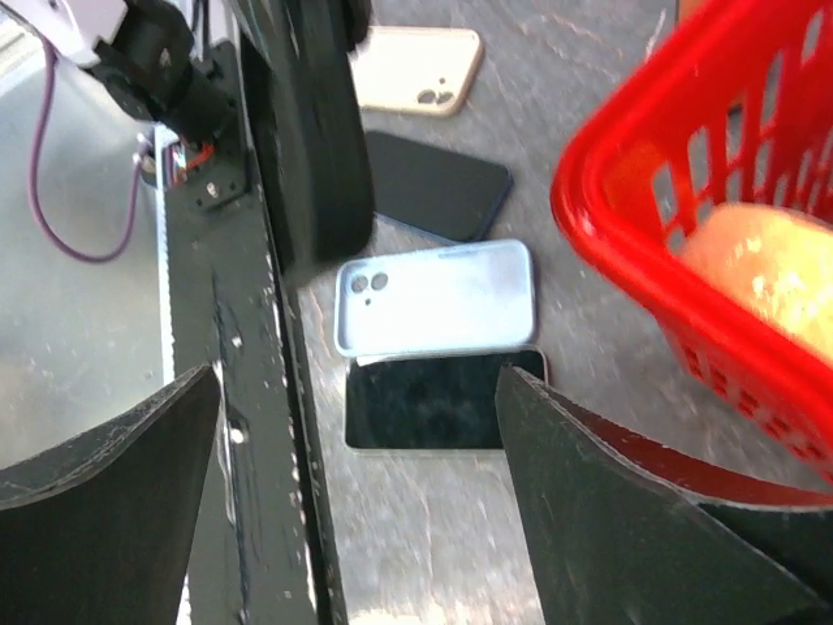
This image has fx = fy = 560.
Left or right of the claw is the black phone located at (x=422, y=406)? Right
